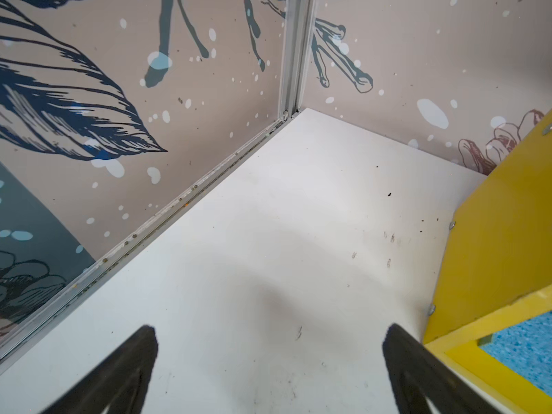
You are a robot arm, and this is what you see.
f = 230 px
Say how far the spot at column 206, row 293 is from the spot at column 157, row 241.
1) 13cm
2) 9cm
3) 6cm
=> 2)
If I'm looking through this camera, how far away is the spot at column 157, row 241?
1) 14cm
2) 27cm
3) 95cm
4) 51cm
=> 2)
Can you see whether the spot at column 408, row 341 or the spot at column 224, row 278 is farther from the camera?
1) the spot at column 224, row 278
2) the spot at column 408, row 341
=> 1)
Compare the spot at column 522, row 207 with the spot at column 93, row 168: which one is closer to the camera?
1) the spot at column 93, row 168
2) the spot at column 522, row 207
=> 2)
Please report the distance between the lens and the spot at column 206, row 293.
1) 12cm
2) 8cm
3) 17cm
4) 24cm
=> 4)
